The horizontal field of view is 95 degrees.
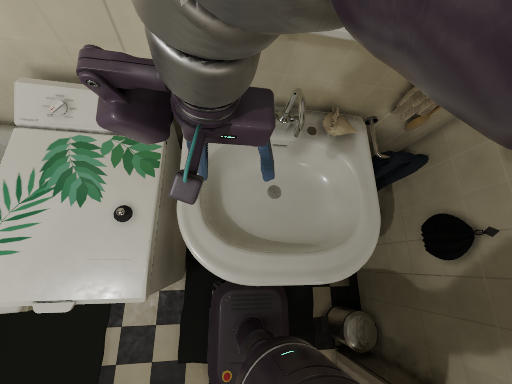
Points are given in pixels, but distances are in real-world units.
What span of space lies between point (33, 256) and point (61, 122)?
367 millimetres

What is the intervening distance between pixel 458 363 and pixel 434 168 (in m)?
0.750

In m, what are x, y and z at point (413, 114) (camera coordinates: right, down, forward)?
(0.578, -0.284, 0.859)

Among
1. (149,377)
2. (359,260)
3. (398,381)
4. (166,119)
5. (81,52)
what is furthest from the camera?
(149,377)

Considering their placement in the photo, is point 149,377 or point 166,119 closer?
point 166,119

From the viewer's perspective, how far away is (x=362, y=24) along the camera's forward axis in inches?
1.42

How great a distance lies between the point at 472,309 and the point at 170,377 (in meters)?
1.419

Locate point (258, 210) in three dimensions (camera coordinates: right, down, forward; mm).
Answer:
(9, 69, 868)

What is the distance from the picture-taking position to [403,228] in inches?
45.32

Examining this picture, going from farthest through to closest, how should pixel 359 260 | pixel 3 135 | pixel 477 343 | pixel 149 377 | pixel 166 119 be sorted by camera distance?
pixel 149 377 > pixel 3 135 > pixel 477 343 > pixel 359 260 > pixel 166 119

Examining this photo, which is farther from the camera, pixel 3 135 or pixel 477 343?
pixel 3 135

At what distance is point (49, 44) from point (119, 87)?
25.75 inches

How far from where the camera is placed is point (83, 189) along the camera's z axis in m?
0.624

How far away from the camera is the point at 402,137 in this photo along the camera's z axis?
3.516 feet

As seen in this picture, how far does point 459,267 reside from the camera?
0.883 meters

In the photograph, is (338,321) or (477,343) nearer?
(477,343)

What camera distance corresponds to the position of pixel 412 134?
1.047 m

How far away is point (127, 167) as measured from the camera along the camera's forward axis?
0.664 meters

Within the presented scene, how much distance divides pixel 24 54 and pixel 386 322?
1793 millimetres

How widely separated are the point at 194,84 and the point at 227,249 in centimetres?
57.2

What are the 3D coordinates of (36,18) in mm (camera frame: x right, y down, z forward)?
(-511, -404, 545)

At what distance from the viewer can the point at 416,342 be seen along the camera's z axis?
3.443 feet

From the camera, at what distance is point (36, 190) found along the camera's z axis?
1.979 feet
